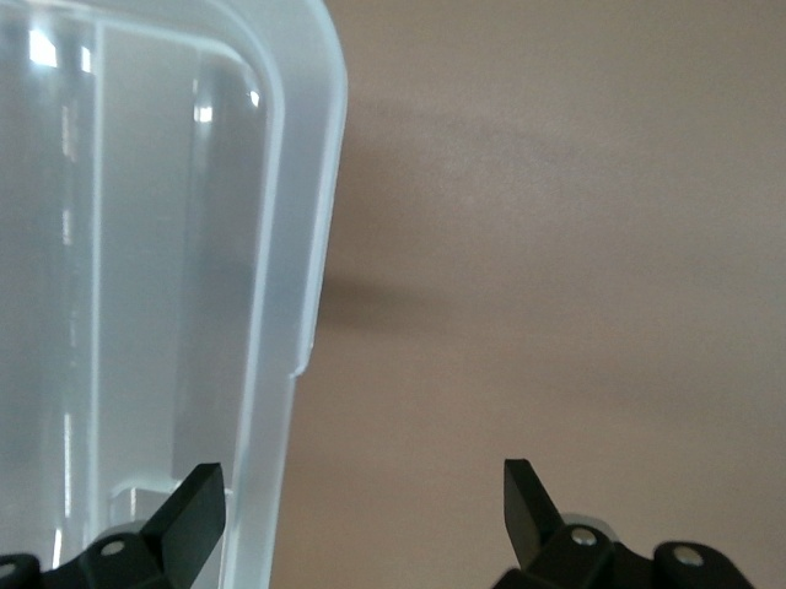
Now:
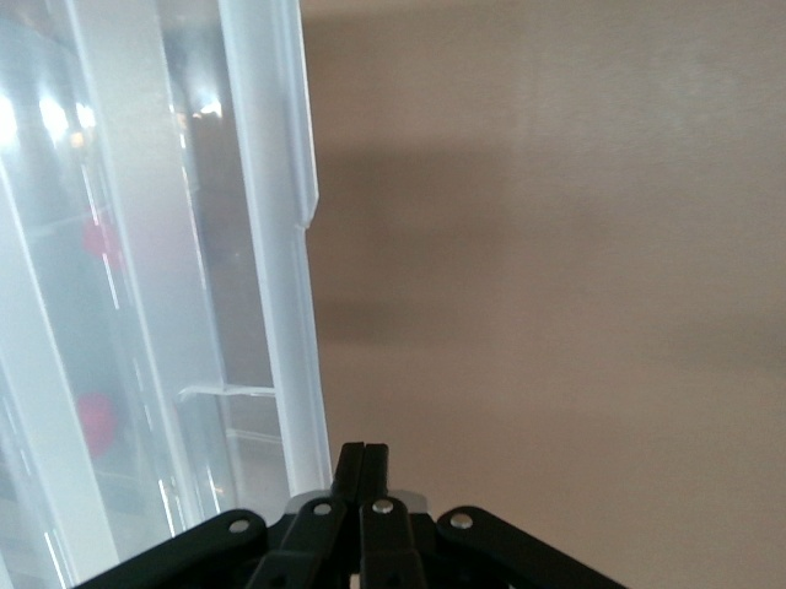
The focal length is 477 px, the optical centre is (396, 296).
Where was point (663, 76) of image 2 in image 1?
[425, 183]
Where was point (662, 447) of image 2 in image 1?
[398, 486]
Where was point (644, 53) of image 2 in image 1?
[412, 161]
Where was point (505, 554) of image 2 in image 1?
on the gripper
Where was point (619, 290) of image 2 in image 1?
[375, 350]
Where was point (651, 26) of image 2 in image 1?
[419, 141]
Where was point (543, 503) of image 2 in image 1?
[295, 531]
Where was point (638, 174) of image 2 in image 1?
[398, 257]
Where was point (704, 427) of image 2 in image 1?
[432, 472]
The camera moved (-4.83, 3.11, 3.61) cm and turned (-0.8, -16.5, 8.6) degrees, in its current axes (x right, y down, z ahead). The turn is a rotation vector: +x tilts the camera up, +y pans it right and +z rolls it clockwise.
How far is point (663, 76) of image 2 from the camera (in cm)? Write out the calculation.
Same point in image 1: (425, 183)
Lens distortion: small
Corrected for the turn = (425, 183) rotated by (0.8, 16.5, -8.6) degrees = (550, 155)
Disparity in x = 550 - 663 = -113 px
Pixels from centre = 550 - 396 = 154 px
Depth = (focal length * move right - pixels from centre * move ahead) / disparity = (477 * (-4.83) - 154 * 3.61) / (-113) = (-2303.91 - 555.94) / (-113) = -2859.85 / (-113) = 25.3 cm
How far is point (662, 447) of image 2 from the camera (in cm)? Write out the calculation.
Same point in image 1: (398, 486)
Lens distortion: small
Corrected for the turn = (398, 486) rotated by (0.8, 16.5, -8.6) degrees = (569, 475)
Disparity in x = 569 - 662 = -93 px
Pixels from centre = 569 - 396 = 173 px
Depth = (focal length * move right - pixels from centre * move ahead) / disparity = (477 * (-4.83) - 173 * 3.61) / (-93) = (-2303.91 - 624.53) / (-93) = -2928.44 / (-93) = 31.5 cm
